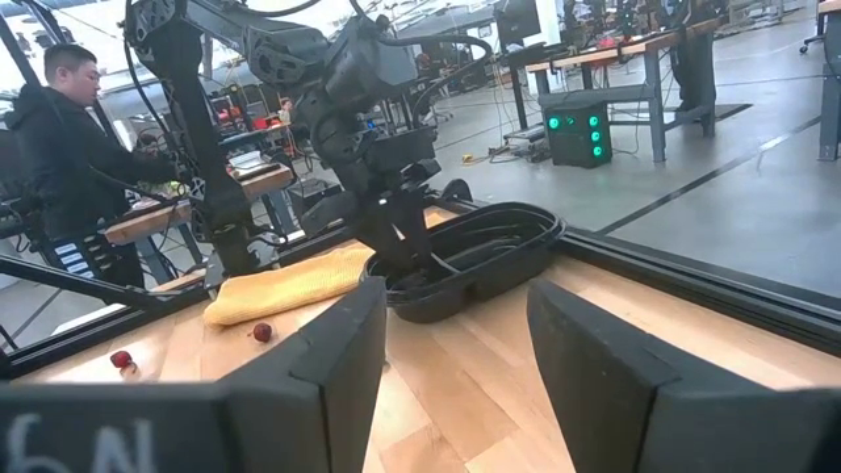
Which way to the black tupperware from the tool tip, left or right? right
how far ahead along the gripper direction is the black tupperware approximately 41.2 centimetres
